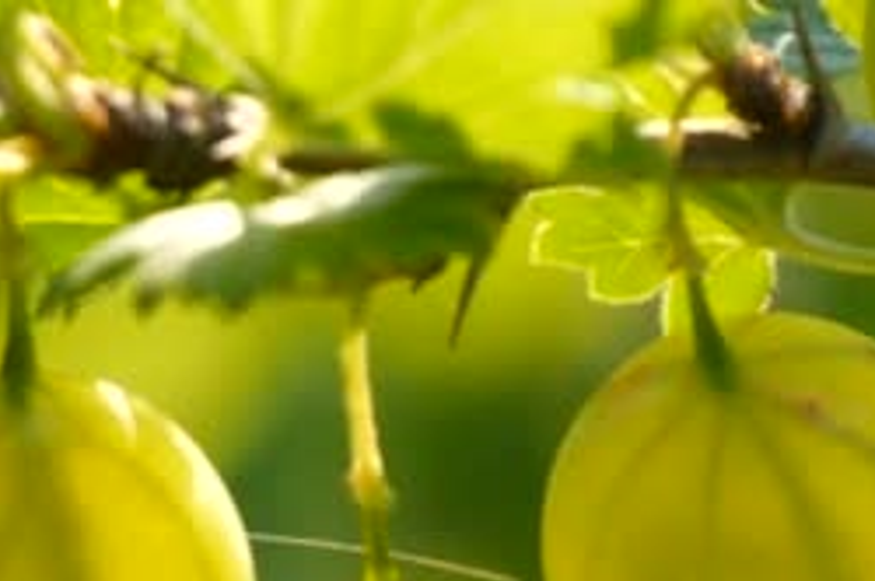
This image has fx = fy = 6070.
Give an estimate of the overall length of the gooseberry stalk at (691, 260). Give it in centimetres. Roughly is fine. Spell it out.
one centimetre

